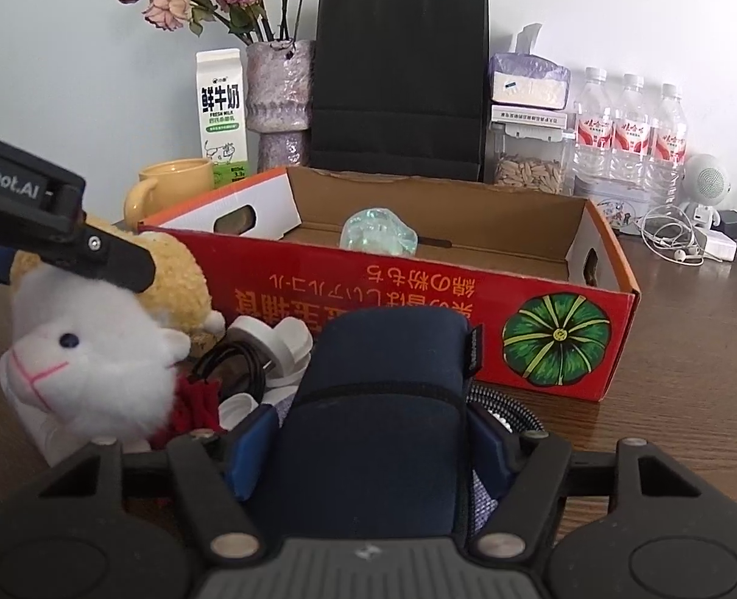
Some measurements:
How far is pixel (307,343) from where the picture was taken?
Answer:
0.249 m
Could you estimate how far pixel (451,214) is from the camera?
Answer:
0.445 m
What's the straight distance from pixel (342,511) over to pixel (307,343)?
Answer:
0.157 m
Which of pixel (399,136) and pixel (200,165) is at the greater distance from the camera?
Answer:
pixel (399,136)
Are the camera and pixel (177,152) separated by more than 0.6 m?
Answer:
yes
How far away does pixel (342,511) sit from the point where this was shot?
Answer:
0.097 m
